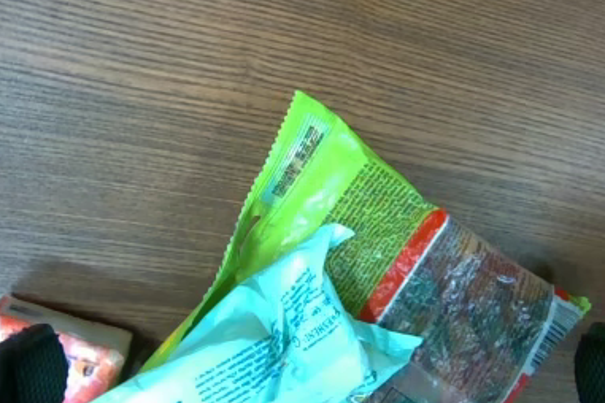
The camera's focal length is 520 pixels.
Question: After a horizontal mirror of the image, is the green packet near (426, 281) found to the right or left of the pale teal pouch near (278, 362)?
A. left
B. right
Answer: A

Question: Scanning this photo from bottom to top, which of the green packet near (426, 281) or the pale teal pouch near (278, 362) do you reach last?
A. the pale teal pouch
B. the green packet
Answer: B

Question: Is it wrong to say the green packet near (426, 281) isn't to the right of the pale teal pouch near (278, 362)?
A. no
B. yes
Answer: B

